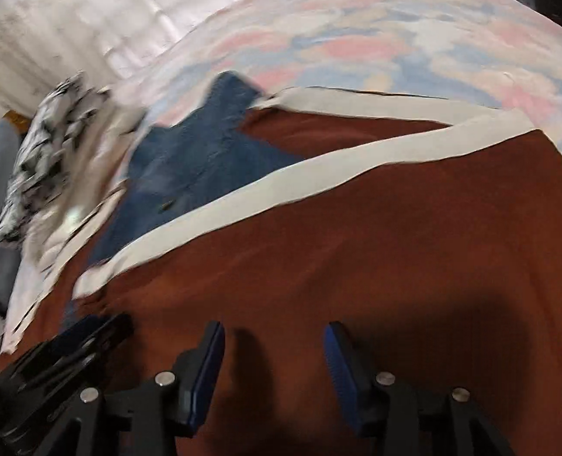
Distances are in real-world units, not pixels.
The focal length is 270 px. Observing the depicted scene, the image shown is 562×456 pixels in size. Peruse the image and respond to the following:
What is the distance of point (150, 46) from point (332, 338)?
4.527 ft

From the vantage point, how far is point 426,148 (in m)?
0.133

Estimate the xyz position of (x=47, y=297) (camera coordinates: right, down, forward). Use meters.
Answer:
(-0.336, 0.087, 0.261)

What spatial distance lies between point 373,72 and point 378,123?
92mm

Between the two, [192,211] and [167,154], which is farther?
[167,154]

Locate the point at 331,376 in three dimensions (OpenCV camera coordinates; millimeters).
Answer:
(21, 61, 96)

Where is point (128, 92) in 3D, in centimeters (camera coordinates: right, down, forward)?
(-47.3, -44.6, 66.3)

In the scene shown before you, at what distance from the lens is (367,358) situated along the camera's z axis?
79 millimetres

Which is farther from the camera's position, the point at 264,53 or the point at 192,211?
the point at 264,53

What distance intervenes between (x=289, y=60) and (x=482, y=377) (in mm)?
345

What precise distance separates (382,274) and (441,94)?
0.534 feet

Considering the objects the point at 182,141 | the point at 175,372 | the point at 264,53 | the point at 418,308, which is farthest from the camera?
the point at 264,53

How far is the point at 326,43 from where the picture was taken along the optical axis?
27.1 centimetres

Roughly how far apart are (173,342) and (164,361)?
1.4 centimetres

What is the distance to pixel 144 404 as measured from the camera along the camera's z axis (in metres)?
0.054

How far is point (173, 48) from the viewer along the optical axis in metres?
0.746

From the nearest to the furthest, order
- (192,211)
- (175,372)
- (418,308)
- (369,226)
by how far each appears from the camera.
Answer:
(175,372) → (418,308) → (369,226) → (192,211)

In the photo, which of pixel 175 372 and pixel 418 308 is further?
pixel 418 308

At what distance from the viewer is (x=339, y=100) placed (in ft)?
0.623

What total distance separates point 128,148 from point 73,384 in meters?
0.388

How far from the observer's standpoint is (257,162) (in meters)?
0.187

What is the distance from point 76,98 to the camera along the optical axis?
0.932 feet

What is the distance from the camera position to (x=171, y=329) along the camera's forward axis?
0.140m
